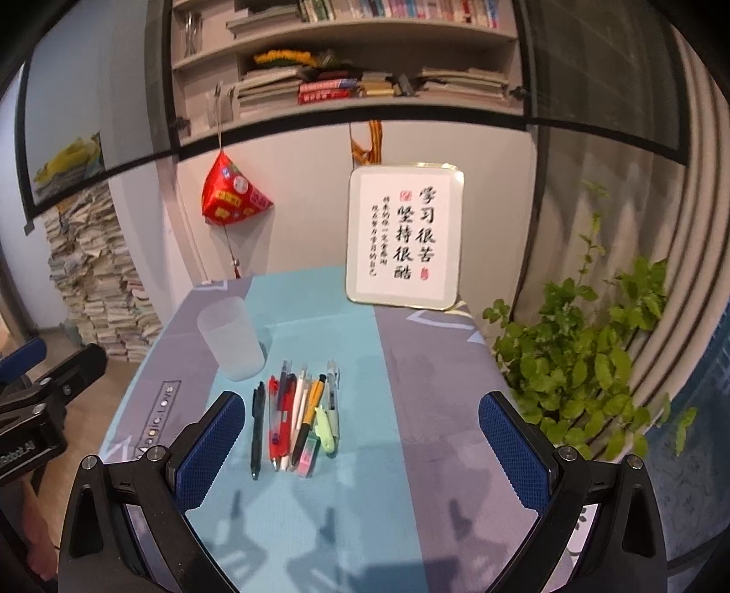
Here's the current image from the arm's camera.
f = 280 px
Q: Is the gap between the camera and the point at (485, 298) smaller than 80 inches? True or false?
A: true
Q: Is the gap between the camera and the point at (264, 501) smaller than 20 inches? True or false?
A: true
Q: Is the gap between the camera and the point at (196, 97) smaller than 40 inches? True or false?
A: true
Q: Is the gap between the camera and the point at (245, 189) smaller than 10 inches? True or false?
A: false
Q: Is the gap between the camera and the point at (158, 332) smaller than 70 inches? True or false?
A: true
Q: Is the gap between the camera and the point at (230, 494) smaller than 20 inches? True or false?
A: true
